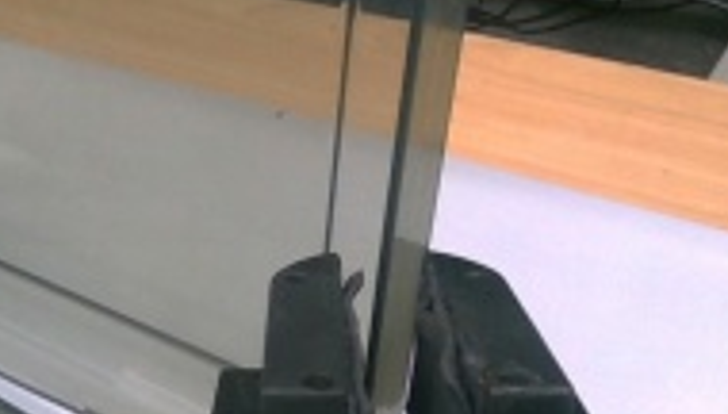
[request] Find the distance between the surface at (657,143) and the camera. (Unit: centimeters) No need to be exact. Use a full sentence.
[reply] Measured from the camera, the surface at (657,143) is 27 centimeters away.
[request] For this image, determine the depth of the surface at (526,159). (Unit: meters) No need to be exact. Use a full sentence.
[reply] From where the picture was taken, the surface at (526,159) is about 0.27 meters away.
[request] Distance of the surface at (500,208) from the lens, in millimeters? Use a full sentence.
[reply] The distance from the camera to the surface at (500,208) is 219 millimeters.
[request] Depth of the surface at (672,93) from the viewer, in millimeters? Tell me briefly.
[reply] The surface at (672,93) is at a depth of 291 millimeters.
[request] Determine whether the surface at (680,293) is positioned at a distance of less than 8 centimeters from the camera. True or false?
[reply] False.
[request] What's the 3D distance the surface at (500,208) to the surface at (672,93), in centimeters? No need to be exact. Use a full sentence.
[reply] The segment joining the surface at (500,208) and the surface at (672,93) has a length of 11 centimeters.
